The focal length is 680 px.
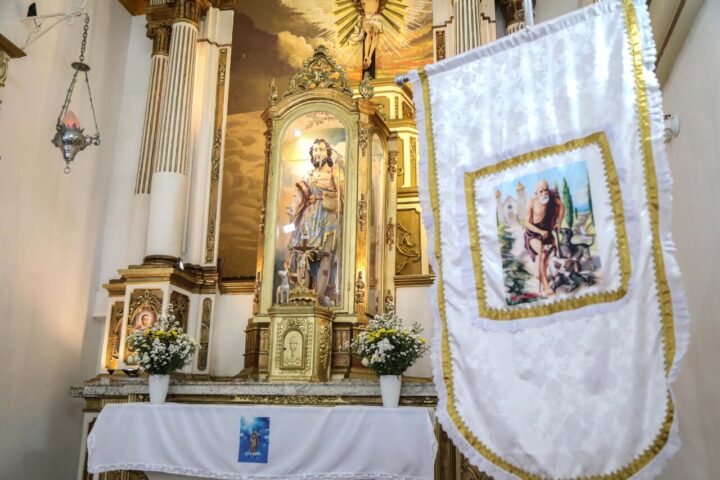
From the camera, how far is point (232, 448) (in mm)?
5023

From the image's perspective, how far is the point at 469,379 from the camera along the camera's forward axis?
3.08 m

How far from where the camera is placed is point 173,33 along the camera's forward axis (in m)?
8.61

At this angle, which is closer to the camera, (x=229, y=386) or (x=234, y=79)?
(x=229, y=386)

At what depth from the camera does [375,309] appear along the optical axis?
692 centimetres

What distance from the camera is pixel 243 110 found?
880cm

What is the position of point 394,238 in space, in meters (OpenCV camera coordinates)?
(0.37, -0.02, 7.30)

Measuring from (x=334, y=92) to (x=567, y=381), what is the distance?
16.7 feet

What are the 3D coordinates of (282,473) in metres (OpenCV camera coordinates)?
(-0.55, 1.65, 4.85)

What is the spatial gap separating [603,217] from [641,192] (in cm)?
18

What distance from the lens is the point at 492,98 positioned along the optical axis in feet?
10.9

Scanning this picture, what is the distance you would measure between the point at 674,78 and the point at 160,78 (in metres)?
6.47

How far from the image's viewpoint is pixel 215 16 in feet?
29.7

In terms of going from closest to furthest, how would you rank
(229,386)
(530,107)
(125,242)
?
(530,107) → (229,386) → (125,242)

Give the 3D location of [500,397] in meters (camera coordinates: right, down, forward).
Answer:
(0.60, 0.68, 2.95)

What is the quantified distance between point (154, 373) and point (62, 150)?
104 inches

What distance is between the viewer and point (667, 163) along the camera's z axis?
9.09ft

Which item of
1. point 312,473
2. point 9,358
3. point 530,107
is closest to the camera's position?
point 530,107

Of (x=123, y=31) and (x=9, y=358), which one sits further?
(x=123, y=31)

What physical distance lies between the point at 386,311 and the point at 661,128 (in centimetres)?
444

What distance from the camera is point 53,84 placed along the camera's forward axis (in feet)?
25.3

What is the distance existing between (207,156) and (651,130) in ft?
21.4
